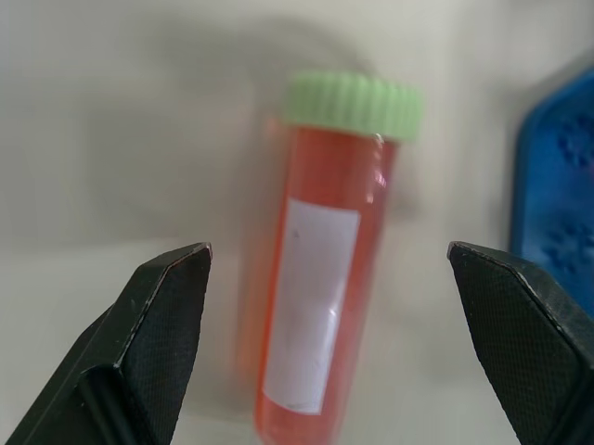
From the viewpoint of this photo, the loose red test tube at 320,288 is 4 inches away.
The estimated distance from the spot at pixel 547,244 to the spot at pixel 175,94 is 5 inches.
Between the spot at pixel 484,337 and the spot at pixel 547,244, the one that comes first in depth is the spot at pixel 484,337.
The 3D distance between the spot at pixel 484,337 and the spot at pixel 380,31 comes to 3 inches.
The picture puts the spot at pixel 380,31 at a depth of 4 inches.
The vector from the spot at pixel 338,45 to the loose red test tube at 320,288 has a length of 3 inches.
